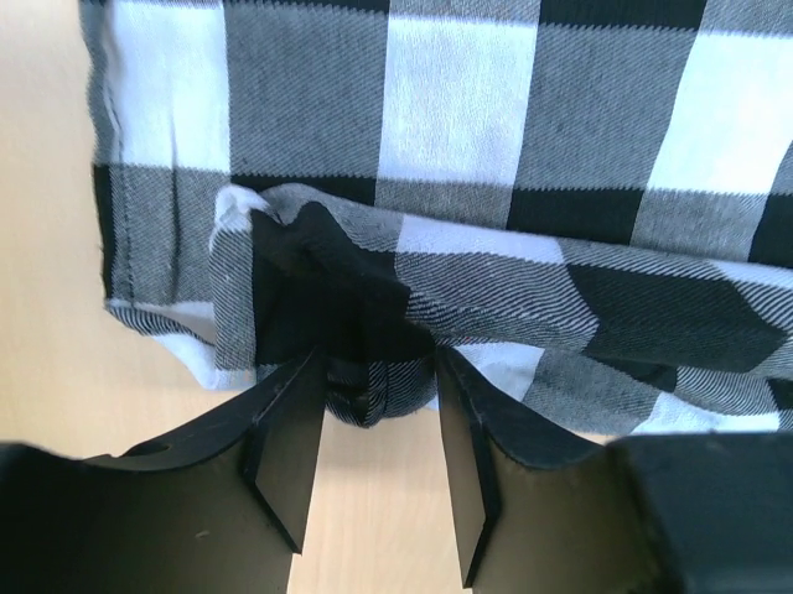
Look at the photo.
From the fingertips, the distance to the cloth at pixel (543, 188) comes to 6.8 cm.
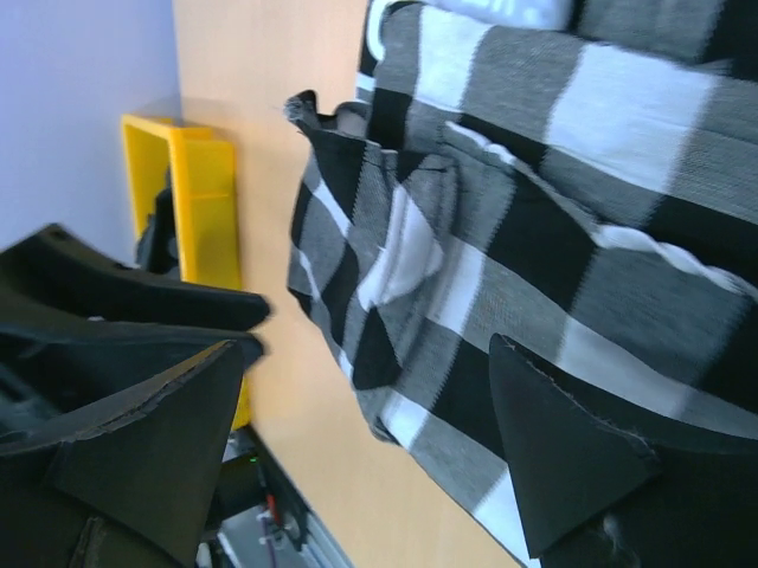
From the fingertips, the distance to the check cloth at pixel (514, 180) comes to 8.1 cm.
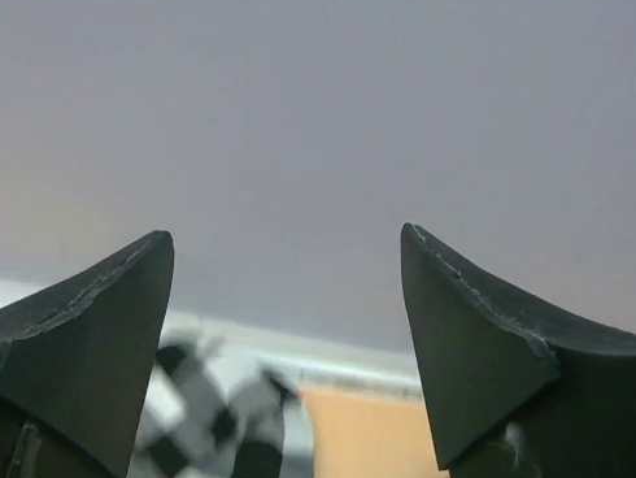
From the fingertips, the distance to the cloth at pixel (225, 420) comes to 29.5 cm.
